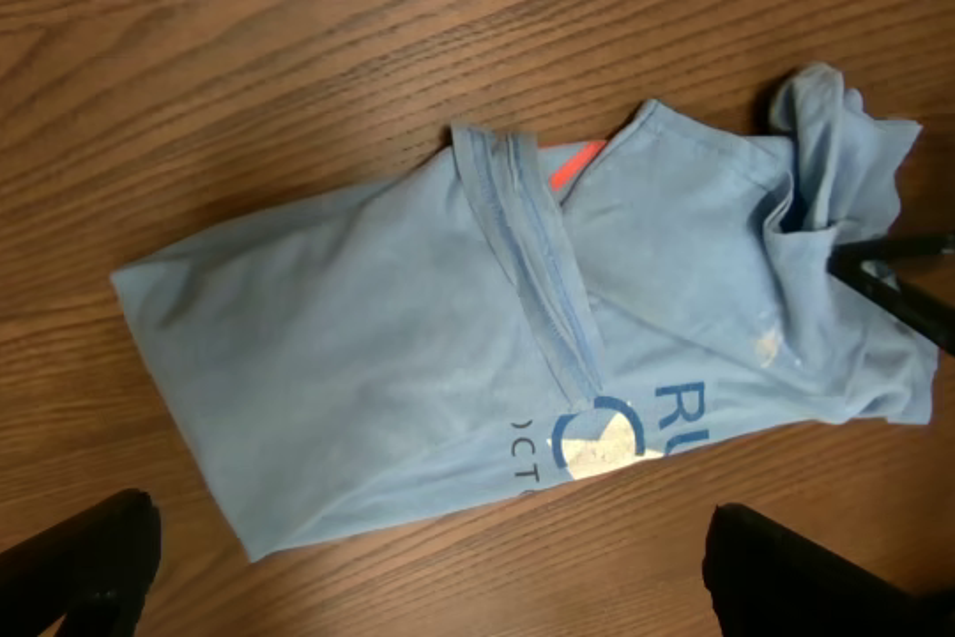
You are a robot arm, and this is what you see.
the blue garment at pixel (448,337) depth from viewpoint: 12.8 inches.
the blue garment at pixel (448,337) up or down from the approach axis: Down.
